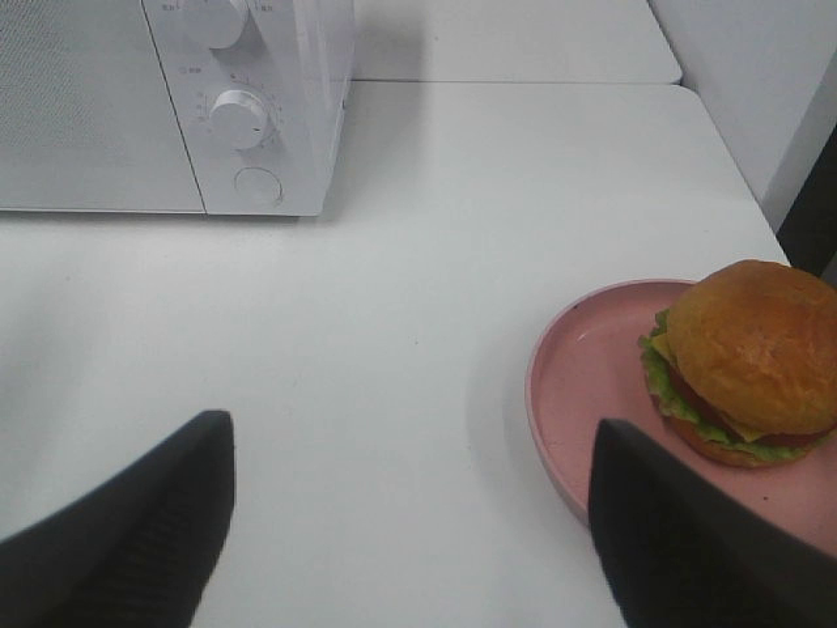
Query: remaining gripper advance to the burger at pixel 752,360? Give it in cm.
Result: about 18.8cm
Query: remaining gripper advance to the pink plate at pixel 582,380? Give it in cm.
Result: about 26.0cm
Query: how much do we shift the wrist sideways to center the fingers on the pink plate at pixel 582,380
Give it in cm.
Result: right by 10.8cm
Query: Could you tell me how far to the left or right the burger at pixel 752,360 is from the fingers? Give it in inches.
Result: right by 6.6in
